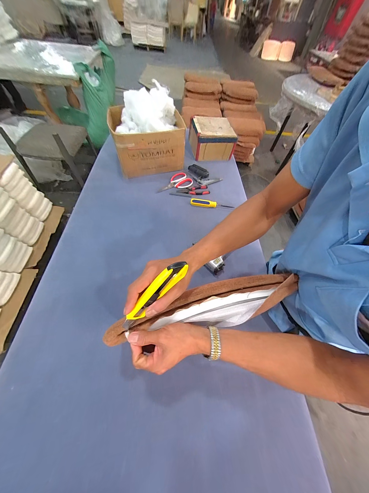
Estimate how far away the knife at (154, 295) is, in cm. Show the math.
Edge pixels: (185, 262), (122, 325)
Physical span parallel to the image plane: about 15.1 cm
Span in pixels = sqrt((185 - 122)^2 + (325 - 262)^2) = 89 px
Focal length: about 160 px
Distance = focal length * physical span / span in pixels = 160 * 15.1 / 89 = 27.1 cm
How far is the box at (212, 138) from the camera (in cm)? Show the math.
Edge pixels: (188, 138), (237, 138)
Physical span parallel to the image plane: about 26.2 cm
Span in pixels = 237 - 188 = 49 px
Distance = focal length * physical span / span in pixels = 160 * 26.2 / 49 = 85.6 cm
